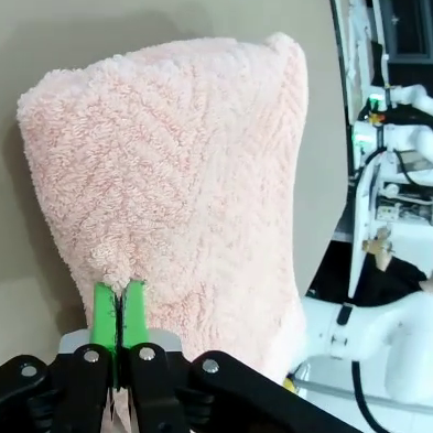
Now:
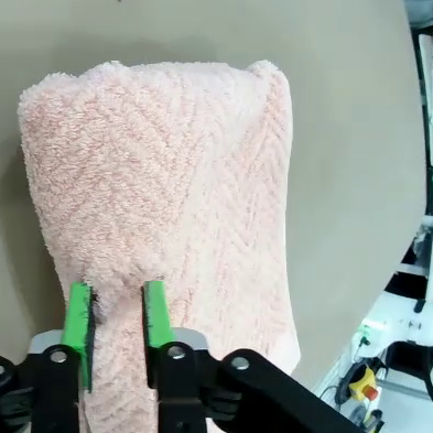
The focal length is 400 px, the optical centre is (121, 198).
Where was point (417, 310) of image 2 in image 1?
[341, 321]
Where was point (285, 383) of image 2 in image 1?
on the gripper
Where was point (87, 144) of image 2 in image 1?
moved
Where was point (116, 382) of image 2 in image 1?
out of view
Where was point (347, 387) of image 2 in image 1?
hidden
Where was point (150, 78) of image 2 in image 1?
moved
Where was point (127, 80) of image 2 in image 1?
moved
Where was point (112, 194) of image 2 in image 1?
moved
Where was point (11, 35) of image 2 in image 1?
out of view
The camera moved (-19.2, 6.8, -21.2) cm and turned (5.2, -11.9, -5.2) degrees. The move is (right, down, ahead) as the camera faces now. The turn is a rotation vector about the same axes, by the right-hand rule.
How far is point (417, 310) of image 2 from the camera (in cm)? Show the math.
In image 1: (341, 321)
Lens distortion: too large to triangulate
Depth ≈ 76.0 cm
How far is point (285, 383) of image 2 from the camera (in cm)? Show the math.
In image 1: it moves with the camera, so can't triangulate
Depth ≈ 9.0 cm
